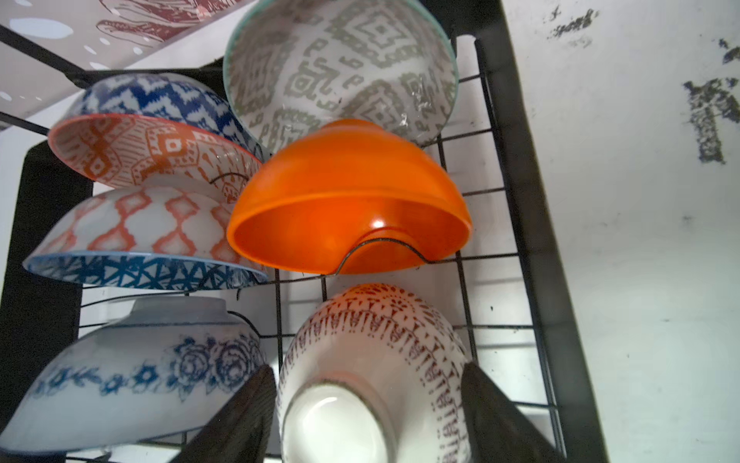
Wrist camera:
<question>Is the pixel column number of the blue-white floral bowl at pixel (x=145, y=378) higher than that of the image's centre column?</question>
<answer>No</answer>
<question>If the image is split into two equal columns numbered 0 and 1 from the left, which holds the dish rack at pixel (x=497, y=288), column 0 or column 1?</question>
<answer>Column 1</answer>
